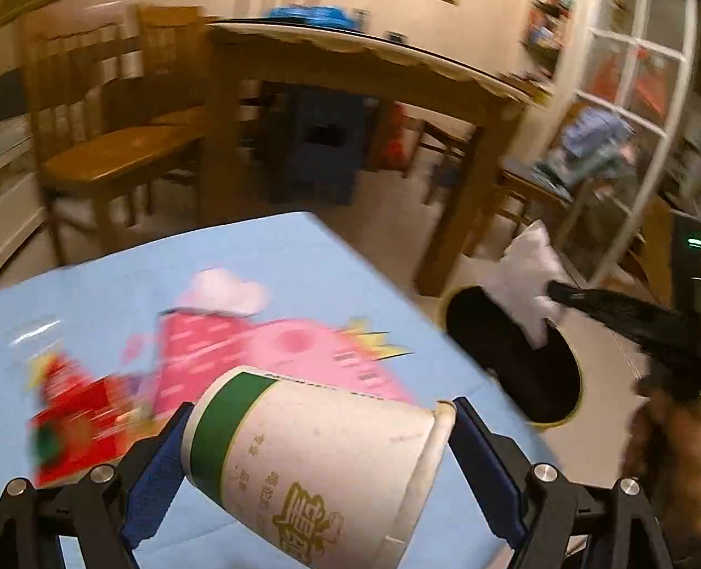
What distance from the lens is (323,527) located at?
65 mm

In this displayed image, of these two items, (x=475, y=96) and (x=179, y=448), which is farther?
(x=475, y=96)

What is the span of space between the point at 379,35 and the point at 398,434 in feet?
8.120

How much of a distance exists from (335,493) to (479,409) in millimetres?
258

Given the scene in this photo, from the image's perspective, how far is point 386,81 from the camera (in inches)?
28.40

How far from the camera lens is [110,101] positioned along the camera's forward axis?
81.1cm

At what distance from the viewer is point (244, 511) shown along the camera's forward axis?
0.075m

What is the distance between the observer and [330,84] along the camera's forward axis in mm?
717

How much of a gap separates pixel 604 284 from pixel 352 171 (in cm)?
151.9

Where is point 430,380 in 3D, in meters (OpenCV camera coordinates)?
(0.077, 0.089, 0.301)

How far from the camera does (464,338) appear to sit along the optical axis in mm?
539

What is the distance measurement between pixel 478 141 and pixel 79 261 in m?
1.388

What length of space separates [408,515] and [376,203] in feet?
5.757

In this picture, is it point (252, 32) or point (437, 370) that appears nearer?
point (437, 370)

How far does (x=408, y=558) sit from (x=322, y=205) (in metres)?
1.549

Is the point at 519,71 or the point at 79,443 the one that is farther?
the point at 519,71

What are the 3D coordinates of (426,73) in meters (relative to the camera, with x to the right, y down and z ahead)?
(0.199, -0.531, 0.710)

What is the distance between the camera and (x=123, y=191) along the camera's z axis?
64.2 centimetres

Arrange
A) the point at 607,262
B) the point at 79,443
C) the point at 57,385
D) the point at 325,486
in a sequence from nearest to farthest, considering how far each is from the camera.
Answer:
the point at 325,486, the point at 79,443, the point at 57,385, the point at 607,262

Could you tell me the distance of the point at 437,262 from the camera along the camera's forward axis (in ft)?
3.647

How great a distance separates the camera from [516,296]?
1.042 ft

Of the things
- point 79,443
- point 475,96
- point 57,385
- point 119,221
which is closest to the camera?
point 79,443

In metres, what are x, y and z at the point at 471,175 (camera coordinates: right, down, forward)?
(0.357, -0.321, 0.904)
